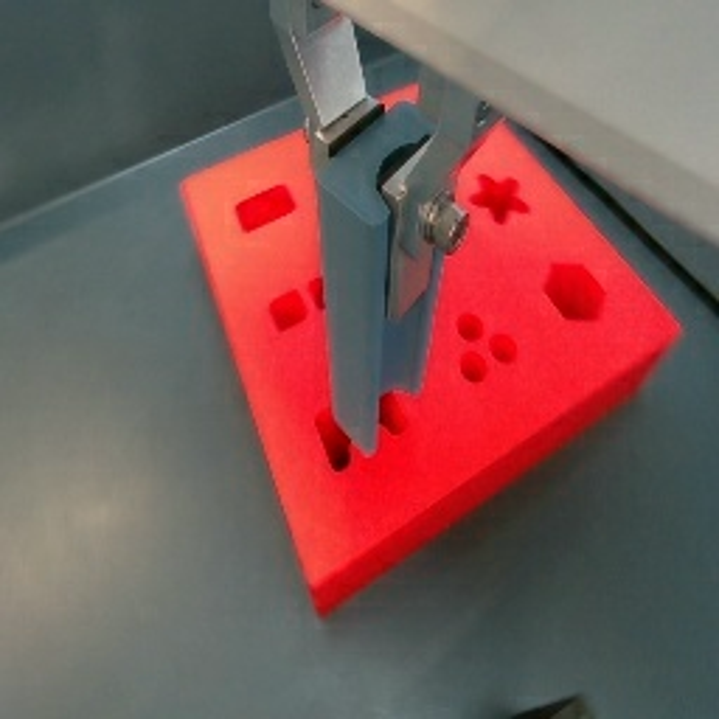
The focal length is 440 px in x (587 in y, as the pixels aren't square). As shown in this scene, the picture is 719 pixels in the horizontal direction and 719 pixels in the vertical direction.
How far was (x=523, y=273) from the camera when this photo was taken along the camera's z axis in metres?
0.260

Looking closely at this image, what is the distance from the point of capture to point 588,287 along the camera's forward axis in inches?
10.36

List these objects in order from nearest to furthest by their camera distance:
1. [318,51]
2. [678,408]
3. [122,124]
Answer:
[318,51] → [678,408] → [122,124]

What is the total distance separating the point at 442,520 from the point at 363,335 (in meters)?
0.118

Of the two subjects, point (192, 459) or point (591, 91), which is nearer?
point (591, 91)

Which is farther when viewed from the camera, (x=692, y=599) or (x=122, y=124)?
(x=122, y=124)

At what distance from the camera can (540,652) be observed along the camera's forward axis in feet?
0.712

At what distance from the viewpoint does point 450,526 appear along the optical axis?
9.64 inches

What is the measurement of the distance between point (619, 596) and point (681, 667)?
0.032 meters

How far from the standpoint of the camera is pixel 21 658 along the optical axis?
0.218 m

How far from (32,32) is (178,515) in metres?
0.278

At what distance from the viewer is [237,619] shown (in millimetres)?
225

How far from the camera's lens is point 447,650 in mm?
218

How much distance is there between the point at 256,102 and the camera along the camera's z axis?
16.38 inches

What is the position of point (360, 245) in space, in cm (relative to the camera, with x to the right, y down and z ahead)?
(0.3, -2.4, 12.1)

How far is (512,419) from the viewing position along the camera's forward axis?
8.59 inches

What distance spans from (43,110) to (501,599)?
409 mm

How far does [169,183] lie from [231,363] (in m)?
0.162

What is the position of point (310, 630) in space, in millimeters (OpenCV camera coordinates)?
(-21, 104, 222)

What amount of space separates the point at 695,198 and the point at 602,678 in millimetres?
216

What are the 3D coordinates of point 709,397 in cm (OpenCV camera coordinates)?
(23.0, 1.8, 27.9)

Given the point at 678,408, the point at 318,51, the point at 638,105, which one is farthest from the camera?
the point at 678,408

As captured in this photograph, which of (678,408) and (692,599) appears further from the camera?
(678,408)
